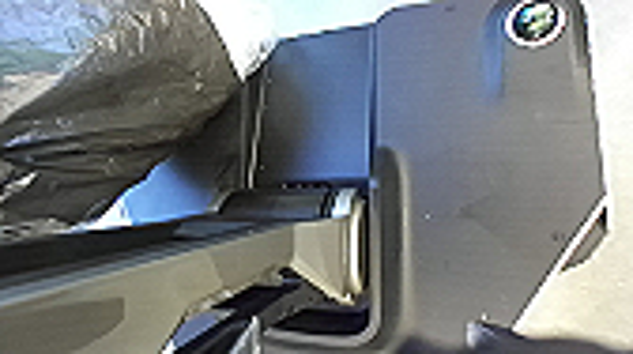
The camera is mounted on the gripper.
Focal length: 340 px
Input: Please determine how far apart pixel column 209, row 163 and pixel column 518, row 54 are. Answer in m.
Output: 0.423
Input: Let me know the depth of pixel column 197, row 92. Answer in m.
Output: 0.397
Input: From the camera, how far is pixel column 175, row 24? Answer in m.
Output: 0.339
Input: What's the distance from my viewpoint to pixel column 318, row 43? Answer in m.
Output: 0.497
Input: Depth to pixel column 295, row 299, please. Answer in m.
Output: 0.280
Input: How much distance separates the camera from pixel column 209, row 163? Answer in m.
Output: 0.510
